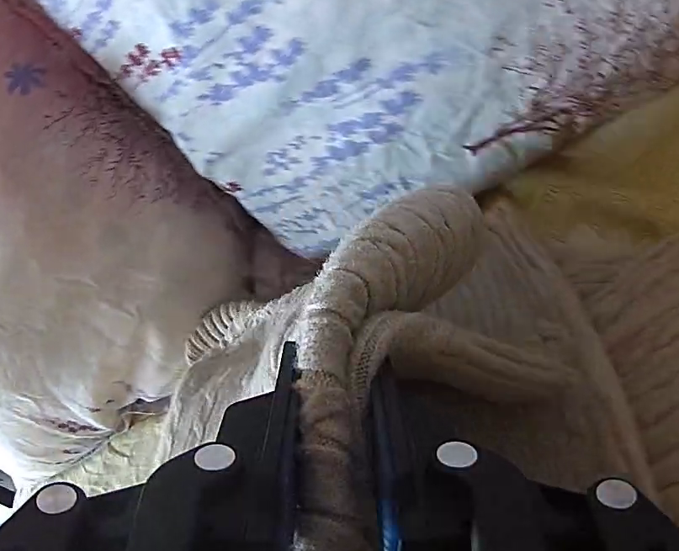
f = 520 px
Checking: how far is the garment near [337, 336] from my camera right now?
About 4 inches
Checking: how far is the spot at pixel [39, 147] from my camera right now?
About 10 inches
Checking: how far is the spot at pixel [436, 63] from my camera right now?
About 7 inches
